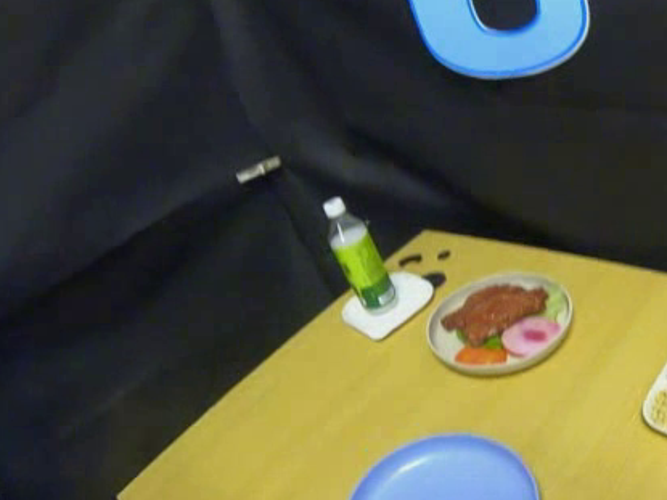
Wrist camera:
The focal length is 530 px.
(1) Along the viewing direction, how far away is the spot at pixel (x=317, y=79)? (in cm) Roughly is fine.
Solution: 99 cm or so.
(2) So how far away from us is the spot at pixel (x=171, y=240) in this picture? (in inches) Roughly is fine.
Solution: The camera is 43 in from the spot at pixel (x=171, y=240).
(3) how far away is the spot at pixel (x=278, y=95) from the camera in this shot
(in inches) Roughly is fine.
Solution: Its depth is about 43 in.
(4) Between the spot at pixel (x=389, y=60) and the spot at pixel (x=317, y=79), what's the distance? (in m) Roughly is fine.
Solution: ~0.21 m
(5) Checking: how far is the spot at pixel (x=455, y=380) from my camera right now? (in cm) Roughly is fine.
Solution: I'd say 61 cm.
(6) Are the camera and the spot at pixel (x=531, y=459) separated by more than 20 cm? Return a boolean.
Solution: True
